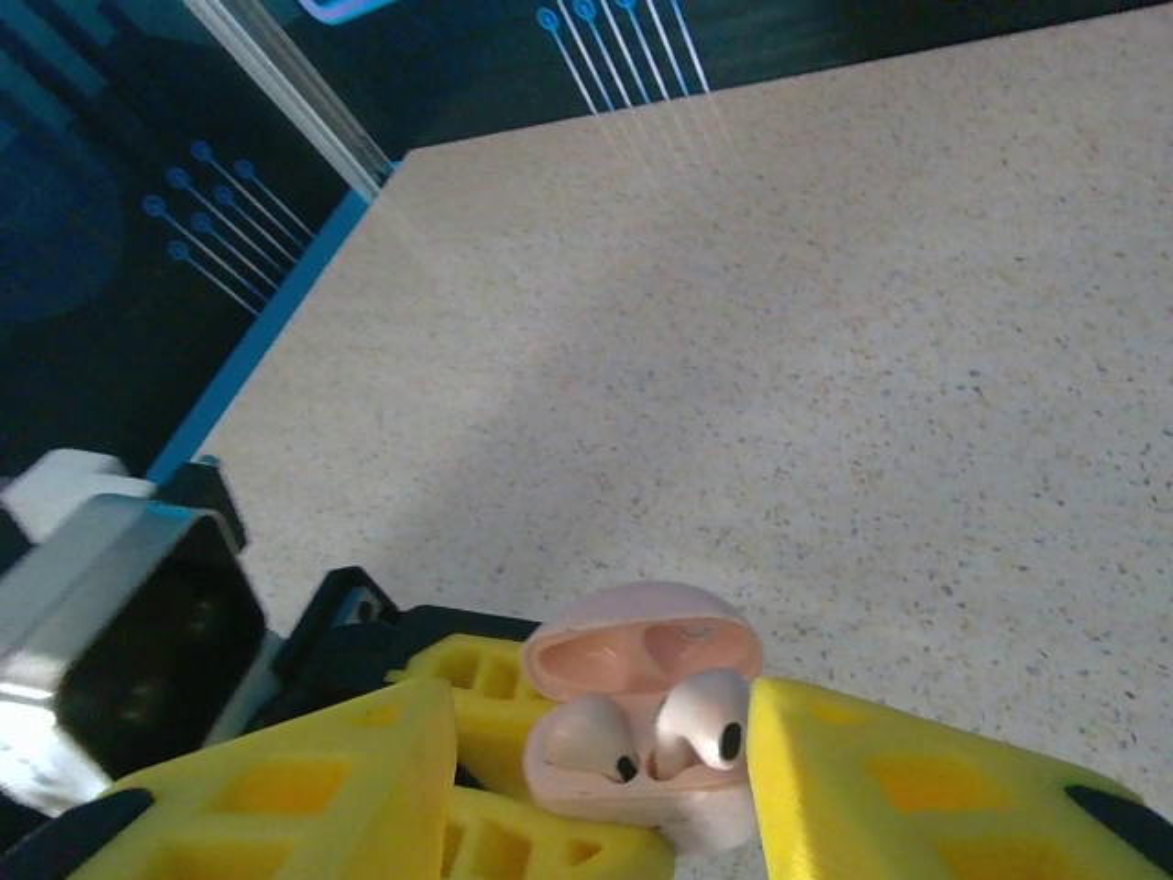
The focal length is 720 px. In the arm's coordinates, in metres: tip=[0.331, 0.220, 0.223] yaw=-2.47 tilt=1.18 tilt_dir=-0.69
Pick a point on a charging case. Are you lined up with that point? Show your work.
Charging case: pixel (625, 642)
Where the gripper would land if lowered straight down: (708, 784)
Gap right in the picture ≈ -0.011 m
Gap up in the picture ≈ 0.025 m
Picture right, in the arm's axes = (cos(yaw), sin(yaw)) = (cos(-2.47), sin(-2.47)) = (-0.783, -0.622)
Picture up, in the arm's axes = (-sin(yaw), cos(yaw)) = (0.622, -0.783)
Move = gap right × picture right + gap up × picture up = -0.011 × (-0.783, -0.622) + 0.025 × (0.622, -0.783) = (0.024, -0.013) m
Target = tip + move = (0.331, 0.220) + (0.024, -0.013) = (0.355, 0.207) m
Length of the move = √(0.024² + (-0.013)²) = 0.027 m
Lined up (within 0.02 m)? 0.027 ≥ 0.02, so no
